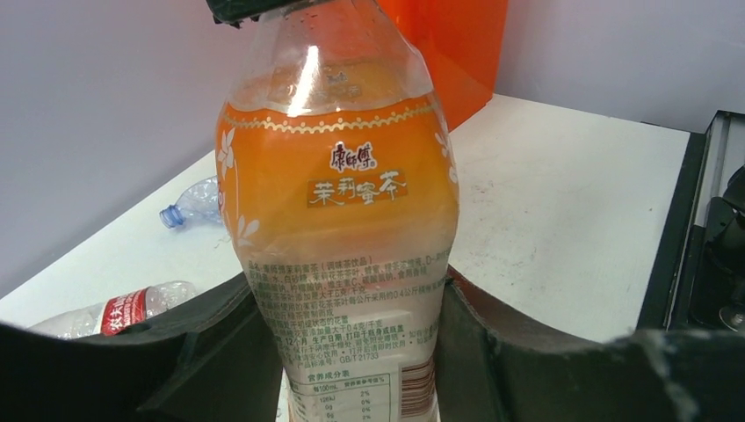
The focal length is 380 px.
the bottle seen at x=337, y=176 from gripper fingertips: 69 mm
